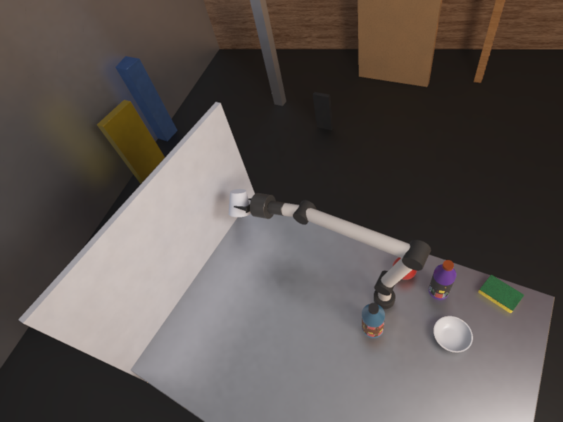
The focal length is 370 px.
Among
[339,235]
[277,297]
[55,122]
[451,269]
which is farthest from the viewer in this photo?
[55,122]

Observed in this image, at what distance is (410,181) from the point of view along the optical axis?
265.8 centimetres

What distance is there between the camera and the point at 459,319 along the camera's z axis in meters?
1.128

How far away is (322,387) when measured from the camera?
111.4 centimetres

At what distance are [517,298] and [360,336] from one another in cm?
49.8

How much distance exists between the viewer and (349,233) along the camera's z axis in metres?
1.029

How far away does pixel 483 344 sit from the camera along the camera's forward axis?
110.6 cm

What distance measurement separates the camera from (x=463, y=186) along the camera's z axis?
2.552 m

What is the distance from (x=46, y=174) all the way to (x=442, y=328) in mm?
2546

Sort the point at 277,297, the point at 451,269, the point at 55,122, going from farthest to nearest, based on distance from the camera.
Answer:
the point at 55,122, the point at 277,297, the point at 451,269

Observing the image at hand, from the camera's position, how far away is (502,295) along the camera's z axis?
115.4 cm

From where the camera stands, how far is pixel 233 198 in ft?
4.067

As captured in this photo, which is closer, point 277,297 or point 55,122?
point 277,297

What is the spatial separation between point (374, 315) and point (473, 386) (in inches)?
13.41

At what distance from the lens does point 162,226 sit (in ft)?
3.864

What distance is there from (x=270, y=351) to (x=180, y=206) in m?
0.563

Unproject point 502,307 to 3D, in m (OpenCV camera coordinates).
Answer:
(0.693, 0.303, 1.152)

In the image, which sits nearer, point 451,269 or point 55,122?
point 451,269

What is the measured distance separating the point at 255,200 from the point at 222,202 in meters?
0.279

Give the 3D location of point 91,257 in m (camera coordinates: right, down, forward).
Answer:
(-0.504, 0.124, 0.978)

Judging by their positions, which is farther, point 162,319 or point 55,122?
point 55,122

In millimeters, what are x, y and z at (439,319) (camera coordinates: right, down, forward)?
(490, 337, 1139)

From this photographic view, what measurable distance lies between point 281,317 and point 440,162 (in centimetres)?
200.1
